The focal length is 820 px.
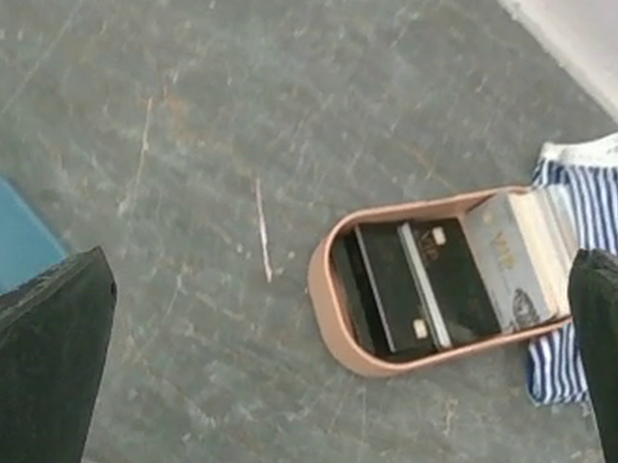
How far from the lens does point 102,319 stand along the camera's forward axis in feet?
0.482

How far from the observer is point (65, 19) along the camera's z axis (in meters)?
0.539

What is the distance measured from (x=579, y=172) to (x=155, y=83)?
317 mm

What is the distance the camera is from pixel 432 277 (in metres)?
0.541

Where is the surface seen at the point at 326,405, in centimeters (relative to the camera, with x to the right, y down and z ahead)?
(1.2, 10.7, 51.1)

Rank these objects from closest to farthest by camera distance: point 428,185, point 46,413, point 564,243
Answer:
point 46,413, point 564,243, point 428,185

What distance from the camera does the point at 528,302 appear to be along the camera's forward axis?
0.535m

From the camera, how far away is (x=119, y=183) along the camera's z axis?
51.4 centimetres

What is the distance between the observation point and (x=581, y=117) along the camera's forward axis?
66.7cm

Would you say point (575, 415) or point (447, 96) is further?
point (447, 96)

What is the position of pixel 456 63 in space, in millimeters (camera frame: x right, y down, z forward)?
(119, -136, 642)

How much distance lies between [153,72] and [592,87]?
37.4 cm

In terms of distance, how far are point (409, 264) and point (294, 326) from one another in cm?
8.6

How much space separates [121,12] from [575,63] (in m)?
0.381

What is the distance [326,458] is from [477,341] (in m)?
0.125

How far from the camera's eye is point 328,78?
0.594 meters

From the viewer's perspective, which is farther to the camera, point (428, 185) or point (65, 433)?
point (428, 185)

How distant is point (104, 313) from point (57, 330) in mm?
26

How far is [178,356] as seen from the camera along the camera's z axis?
49.0cm

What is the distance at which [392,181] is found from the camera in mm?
583

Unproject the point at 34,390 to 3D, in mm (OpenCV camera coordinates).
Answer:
(-37, 22, 115)

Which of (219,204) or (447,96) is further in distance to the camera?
(447,96)

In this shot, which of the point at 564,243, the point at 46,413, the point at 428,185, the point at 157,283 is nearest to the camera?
the point at 46,413
